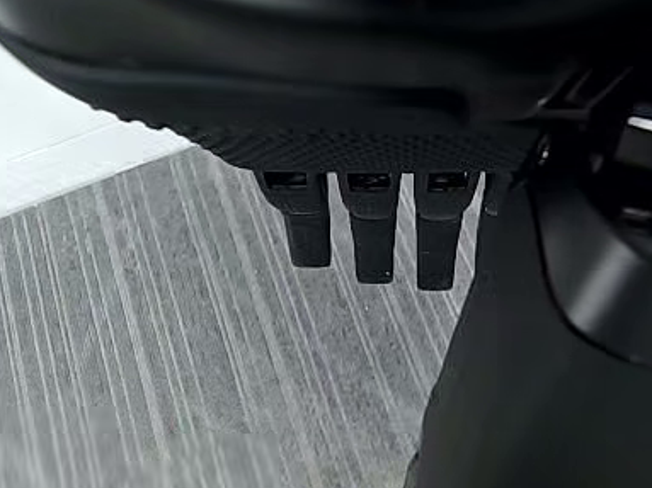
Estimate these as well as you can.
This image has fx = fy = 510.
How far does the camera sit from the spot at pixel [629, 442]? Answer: 5.9 centimeters.
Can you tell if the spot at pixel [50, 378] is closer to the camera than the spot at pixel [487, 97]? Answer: No.
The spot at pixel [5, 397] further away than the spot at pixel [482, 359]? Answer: Yes.
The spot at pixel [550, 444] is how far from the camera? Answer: 6.3 centimeters.
